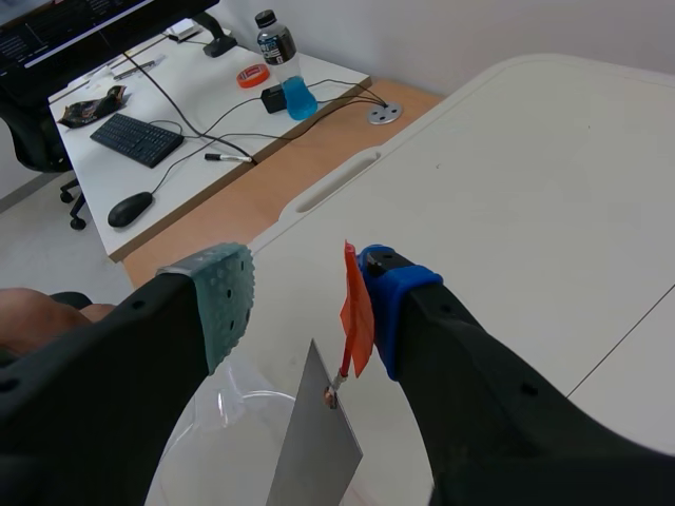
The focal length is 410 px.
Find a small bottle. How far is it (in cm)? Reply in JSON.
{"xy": [275, 39], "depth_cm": 78.9}
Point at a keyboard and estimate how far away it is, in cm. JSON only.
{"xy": [137, 139], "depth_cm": 107.0}
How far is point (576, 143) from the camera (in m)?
0.348
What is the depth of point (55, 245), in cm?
225.0
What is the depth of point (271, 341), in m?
0.311
